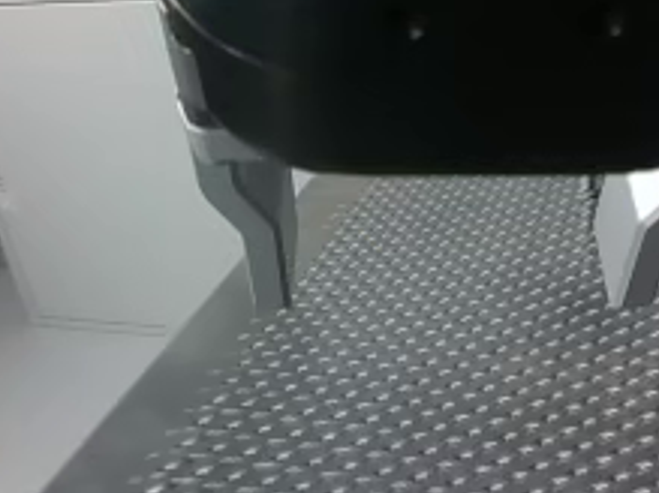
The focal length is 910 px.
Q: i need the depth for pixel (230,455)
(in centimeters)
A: Around 51.4 centimeters.
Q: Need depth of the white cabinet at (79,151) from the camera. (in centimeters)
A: About 172.7 centimeters.
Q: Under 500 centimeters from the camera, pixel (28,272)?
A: yes
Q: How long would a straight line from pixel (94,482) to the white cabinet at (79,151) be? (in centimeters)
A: It comes to 129.7 centimeters.
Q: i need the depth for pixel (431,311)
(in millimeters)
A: Looks like 615 millimeters.
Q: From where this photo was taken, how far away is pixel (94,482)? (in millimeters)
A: 512 millimeters, roughly.
